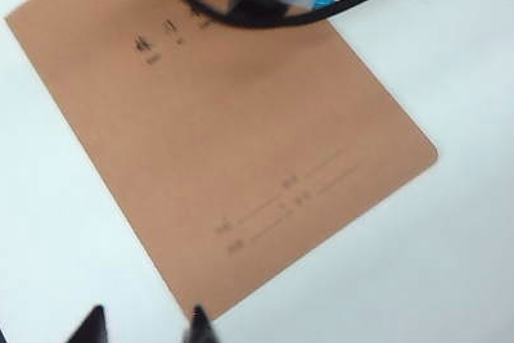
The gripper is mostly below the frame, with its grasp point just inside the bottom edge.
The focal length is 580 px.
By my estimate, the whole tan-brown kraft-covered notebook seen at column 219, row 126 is 14.8 inches from the camera.
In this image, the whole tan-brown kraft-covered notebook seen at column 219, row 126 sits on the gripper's right.
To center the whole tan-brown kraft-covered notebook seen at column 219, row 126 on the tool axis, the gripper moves 0.7 inches to the right and 4.7 inches down.
